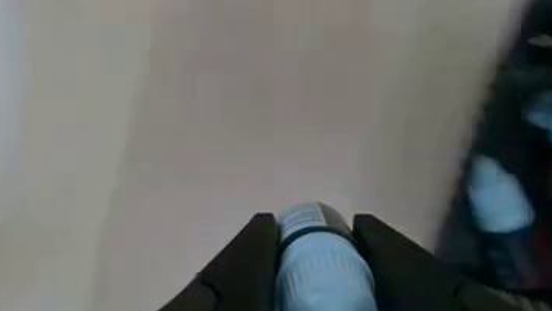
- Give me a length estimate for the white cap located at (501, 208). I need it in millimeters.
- approximately 28 millimeters
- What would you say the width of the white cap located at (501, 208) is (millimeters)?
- approximately 18 millimeters
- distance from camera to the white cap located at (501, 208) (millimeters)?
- approximately 175 millimeters
